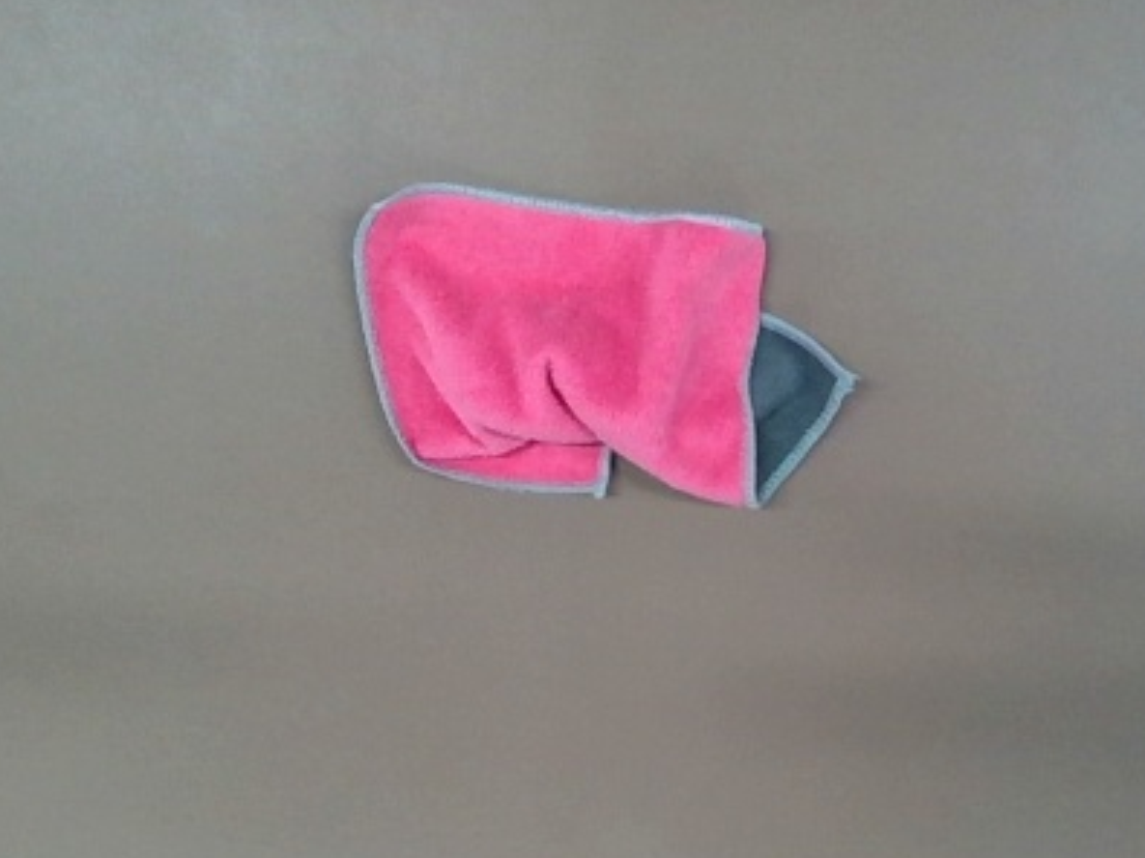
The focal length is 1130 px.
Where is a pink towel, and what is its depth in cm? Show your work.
Position in the image: (552, 337)
Edges: (367, 324), (854, 379)
Span in pixels = sqrt((854 - 367)^2 + (379 - 324)^2) = 490 px
Physical span: about 24.2 cm
Depth = focal length * physical span / span in pixels = 1130 * 24.2 / 490 = 55.8 cm
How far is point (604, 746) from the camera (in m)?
0.613
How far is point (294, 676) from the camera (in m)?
0.606
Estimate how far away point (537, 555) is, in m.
0.587
